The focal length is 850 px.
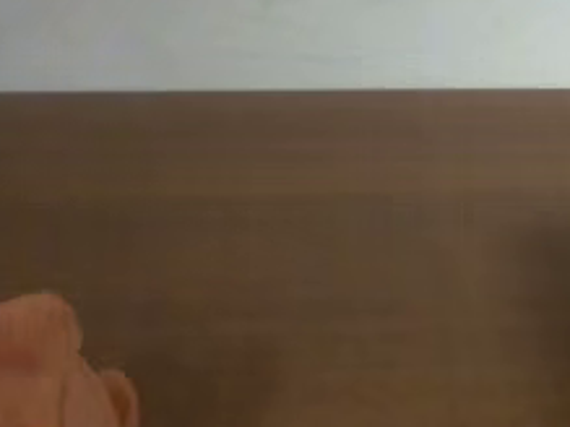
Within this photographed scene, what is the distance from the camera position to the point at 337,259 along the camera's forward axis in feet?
1.439

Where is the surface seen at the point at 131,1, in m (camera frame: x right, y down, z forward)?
(-0.098, -0.142, 0.601)

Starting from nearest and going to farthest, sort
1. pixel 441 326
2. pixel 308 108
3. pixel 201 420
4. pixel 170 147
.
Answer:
pixel 201 420, pixel 441 326, pixel 170 147, pixel 308 108

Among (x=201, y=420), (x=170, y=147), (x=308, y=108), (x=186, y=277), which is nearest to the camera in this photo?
(x=201, y=420)

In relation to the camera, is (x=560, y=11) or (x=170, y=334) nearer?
(x=170, y=334)

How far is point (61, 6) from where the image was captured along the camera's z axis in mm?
609

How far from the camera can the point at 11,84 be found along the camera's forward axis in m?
0.642

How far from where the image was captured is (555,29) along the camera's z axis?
1.894ft

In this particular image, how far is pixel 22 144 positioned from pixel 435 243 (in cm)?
27.4

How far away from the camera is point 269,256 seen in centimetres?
44.6

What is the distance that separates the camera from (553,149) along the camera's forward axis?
521 mm

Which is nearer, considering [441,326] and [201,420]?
[201,420]

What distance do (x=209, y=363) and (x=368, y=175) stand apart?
0.172 metres

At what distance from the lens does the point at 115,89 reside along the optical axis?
2.088 ft

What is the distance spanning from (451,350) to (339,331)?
0.052 meters

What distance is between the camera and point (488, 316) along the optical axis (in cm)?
38.8

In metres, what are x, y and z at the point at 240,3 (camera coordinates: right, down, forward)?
(-0.027, -0.142, 0.594)

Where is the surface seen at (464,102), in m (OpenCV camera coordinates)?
(0.127, -0.079, 0.590)

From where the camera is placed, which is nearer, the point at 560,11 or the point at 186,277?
the point at 186,277

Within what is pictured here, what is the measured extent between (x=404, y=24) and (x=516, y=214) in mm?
191

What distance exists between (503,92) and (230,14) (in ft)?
0.651

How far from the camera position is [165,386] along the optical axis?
1.219 ft
